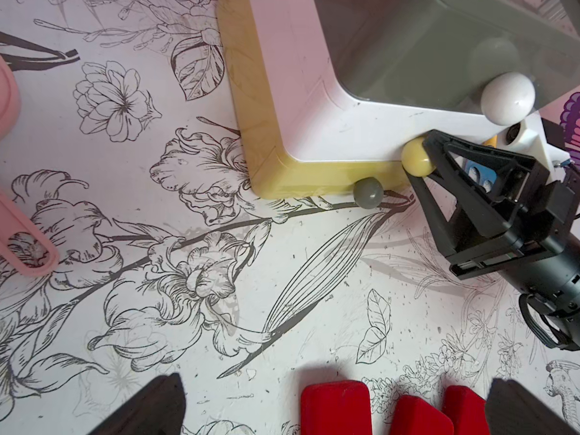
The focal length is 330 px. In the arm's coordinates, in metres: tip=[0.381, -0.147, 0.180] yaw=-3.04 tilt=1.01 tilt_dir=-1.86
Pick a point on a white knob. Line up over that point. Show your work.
White knob: pixel (509, 90)
Where the gripper would land: (213, 383)
Offset right in the image ≈ 0.104 m
Offset up in the image ≈ 0.143 m
Image right, in the arm's axes = (cos(yaw), sin(yaw)) = (cos(-3.04), sin(-3.04)) = (-0.995, -0.101)
Image up, in the arm's axes = (-sin(yaw), cos(yaw)) = (0.101, -0.995)
Move = offset right × image right + offset up × image up = 0.104 × (-0.995, -0.101) + 0.143 × (0.101, -0.995) = (-0.089, -0.153) m
Goal = tip + move = (0.381, -0.147) + (-0.089, -0.153) = (0.292, -0.300) m
Distance to move = √((-0.089)² + (-0.153)²) = 0.177 m
Lined up before the move (within 0.02 m)? 0.177 ≥ 0.02, so no
